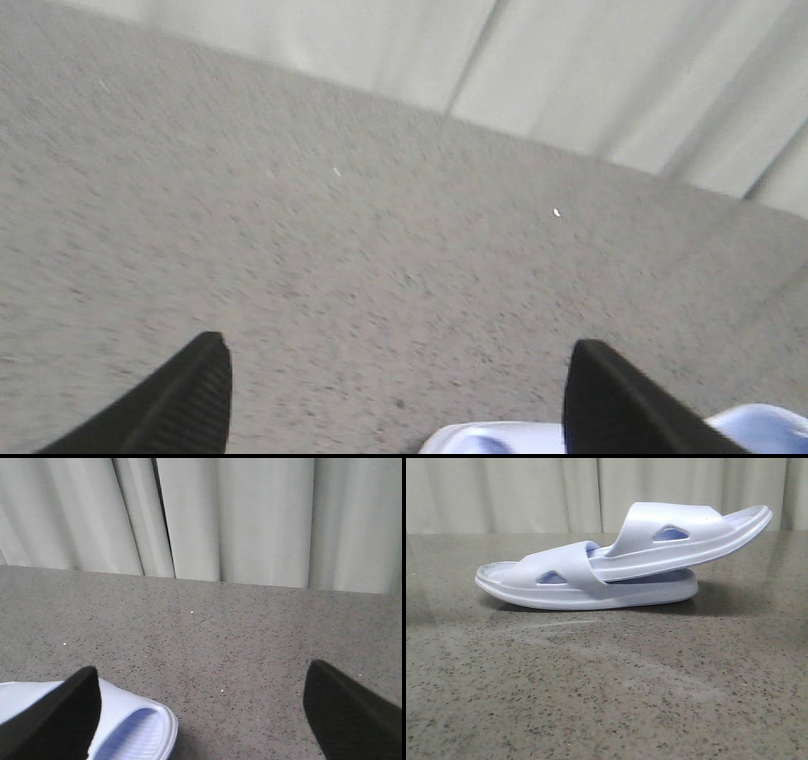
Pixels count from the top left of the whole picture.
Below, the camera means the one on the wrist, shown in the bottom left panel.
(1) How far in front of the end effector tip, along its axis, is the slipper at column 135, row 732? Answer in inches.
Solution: 4.5
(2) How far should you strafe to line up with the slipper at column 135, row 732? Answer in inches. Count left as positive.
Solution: 2.3
